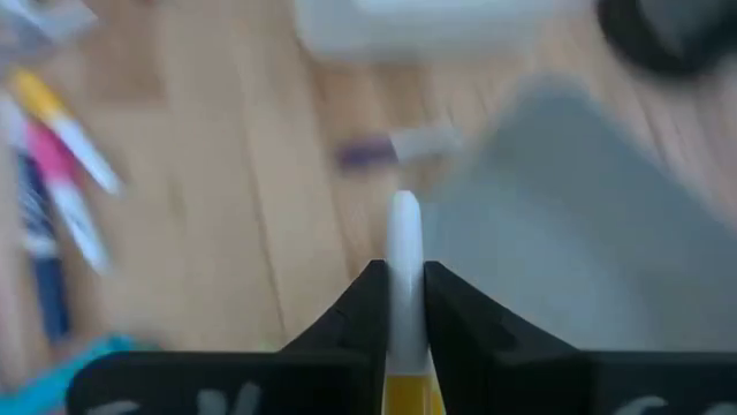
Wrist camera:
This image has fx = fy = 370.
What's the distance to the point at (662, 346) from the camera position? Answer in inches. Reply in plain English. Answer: Maybe 9.8 inches.
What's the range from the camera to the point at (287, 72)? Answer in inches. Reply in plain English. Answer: About 9.7 inches.
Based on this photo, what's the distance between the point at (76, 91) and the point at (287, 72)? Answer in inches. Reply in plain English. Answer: Around 5.0 inches.
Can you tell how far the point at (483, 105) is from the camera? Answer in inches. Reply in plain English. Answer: Its depth is about 10.5 inches.
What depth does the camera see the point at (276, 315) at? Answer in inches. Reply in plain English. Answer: Approximately 8.5 inches.
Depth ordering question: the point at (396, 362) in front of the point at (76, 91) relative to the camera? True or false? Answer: True.
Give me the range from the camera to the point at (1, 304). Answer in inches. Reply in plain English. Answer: Depth: 7.7 inches.
